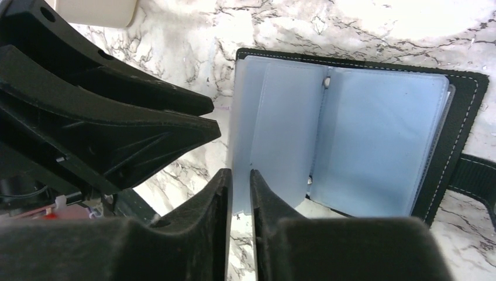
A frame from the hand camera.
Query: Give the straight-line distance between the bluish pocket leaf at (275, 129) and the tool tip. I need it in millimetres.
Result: 33 millimetres
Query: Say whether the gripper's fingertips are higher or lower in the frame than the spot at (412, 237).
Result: higher
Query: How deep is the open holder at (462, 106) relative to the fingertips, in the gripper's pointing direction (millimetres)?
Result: 13 millimetres
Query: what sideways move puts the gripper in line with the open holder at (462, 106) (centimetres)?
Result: right 11.3 centimetres
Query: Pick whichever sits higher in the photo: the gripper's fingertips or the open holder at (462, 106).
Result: the open holder at (462, 106)
